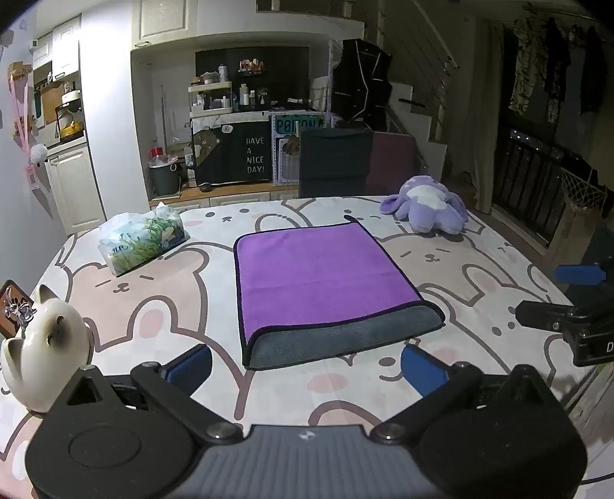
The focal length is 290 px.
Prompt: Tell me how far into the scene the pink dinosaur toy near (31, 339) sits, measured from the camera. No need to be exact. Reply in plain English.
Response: I don't see the pink dinosaur toy anywhere in the frame.

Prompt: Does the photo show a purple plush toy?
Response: Yes

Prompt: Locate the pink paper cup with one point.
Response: I'd need a view that shows the pink paper cup, and this one doesn't.

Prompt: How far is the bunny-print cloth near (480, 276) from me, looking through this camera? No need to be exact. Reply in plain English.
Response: Seen from the camera, the bunny-print cloth near (480, 276) lies at a depth of 52 cm.

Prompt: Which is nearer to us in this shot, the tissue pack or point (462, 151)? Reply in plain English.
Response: Checking the tissue pack against point (462, 151), the one with less depth is the tissue pack.

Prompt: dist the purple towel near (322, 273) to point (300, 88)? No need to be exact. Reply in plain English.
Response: The purple towel near (322, 273) and point (300, 88) sit about 229 cm from each other.

